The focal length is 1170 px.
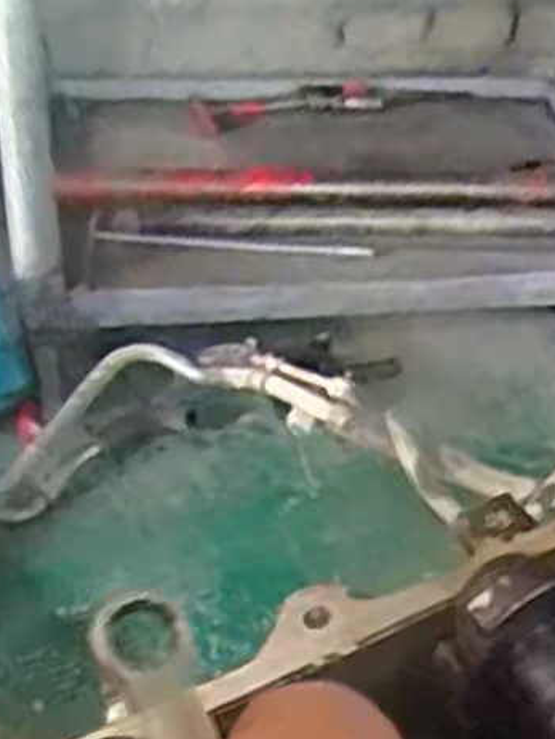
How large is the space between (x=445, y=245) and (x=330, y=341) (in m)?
0.146

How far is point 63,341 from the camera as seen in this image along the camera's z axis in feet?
3.612

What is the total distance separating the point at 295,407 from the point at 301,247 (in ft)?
0.673

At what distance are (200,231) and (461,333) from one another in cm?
27.6

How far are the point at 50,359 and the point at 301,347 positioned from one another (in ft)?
0.788

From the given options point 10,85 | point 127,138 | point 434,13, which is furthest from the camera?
point 434,13

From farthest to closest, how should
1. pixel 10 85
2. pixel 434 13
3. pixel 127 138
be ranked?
pixel 434 13 → pixel 127 138 → pixel 10 85

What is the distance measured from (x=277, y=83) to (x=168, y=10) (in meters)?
0.180

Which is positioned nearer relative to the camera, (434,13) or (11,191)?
(11,191)

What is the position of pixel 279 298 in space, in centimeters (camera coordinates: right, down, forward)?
(0.2, -6.6, 114.8)

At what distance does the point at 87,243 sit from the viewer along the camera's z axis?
1185 mm

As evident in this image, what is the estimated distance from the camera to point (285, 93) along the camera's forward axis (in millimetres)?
1411

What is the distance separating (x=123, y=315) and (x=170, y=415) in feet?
0.328

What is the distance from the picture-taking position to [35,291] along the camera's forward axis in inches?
43.12

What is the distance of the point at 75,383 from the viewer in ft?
3.694

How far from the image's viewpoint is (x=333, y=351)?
3.827 ft

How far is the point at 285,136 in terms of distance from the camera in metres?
1.402

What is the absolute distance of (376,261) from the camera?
3.820 ft

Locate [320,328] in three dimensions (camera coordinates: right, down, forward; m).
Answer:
(0.043, -0.037, 1.155)

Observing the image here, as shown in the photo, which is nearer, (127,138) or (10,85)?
(10,85)

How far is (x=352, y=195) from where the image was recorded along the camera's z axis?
1.177 m

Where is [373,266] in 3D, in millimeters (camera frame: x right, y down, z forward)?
(94, -98, 1164)

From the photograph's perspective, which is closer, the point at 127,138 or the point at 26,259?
the point at 26,259
